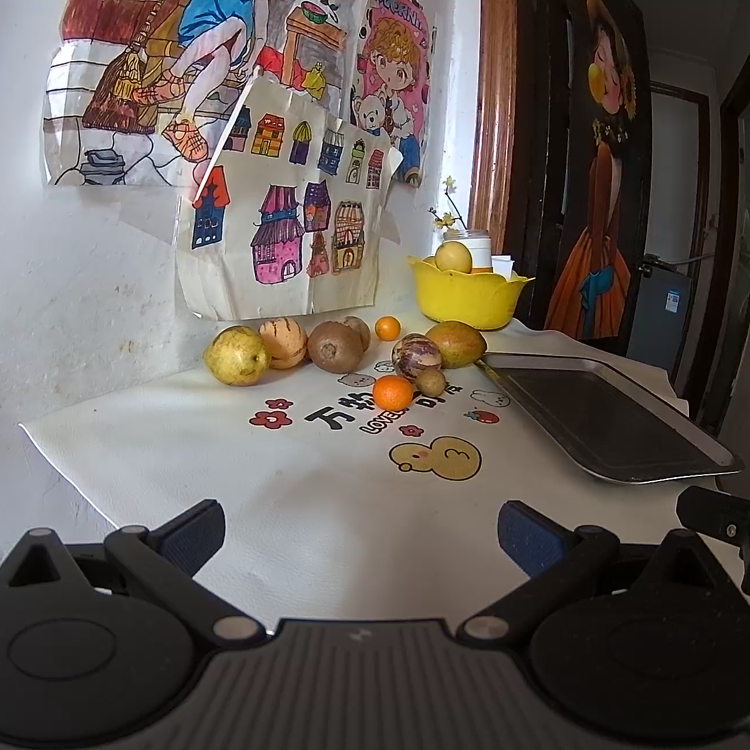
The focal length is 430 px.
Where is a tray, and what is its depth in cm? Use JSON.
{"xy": [615, 428], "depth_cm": 35.7}
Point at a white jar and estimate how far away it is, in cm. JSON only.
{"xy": [477, 240], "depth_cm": 63.2}
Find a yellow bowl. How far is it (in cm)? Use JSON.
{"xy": [480, 300], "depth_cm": 63.0}
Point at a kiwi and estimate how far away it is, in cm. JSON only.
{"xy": [336, 347], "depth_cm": 39.9}
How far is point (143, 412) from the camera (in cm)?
29.7
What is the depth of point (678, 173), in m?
1.711
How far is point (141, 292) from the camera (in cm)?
32.7
